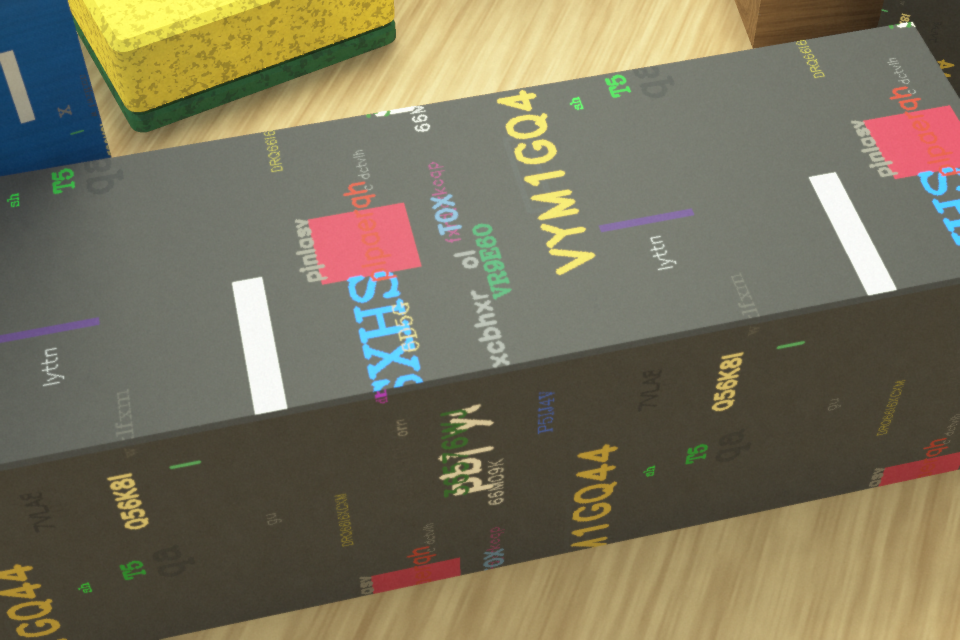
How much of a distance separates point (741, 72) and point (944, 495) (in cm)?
9.7

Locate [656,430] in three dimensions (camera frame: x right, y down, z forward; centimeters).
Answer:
(3.2, 2.0, 28.2)

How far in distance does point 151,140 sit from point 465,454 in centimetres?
15.3

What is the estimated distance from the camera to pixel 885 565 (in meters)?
0.308

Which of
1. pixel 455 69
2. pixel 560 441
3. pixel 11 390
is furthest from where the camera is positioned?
pixel 455 69

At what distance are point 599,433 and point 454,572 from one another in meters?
0.048

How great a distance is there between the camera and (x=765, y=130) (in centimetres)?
29.0

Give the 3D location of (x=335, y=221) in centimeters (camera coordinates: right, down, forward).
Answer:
(-2.6, -1.8, 27.7)

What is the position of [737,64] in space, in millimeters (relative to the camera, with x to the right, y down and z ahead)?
(50, -50, 301)

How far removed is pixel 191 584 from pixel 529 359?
0.080 meters

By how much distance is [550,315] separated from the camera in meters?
0.263

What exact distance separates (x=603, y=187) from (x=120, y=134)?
155mm

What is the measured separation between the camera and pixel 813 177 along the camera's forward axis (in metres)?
0.283

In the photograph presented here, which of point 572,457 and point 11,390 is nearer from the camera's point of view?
point 11,390

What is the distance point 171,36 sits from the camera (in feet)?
1.204

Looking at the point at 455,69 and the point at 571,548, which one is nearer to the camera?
the point at 571,548

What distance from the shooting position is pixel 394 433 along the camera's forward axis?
263mm

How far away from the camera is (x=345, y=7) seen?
1.271 ft

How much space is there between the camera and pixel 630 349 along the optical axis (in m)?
0.260

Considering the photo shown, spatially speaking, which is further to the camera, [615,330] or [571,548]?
[571,548]

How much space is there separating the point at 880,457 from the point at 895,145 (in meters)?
0.064

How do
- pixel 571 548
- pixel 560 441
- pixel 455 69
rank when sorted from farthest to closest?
pixel 455 69 > pixel 571 548 > pixel 560 441

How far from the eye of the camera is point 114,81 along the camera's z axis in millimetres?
381
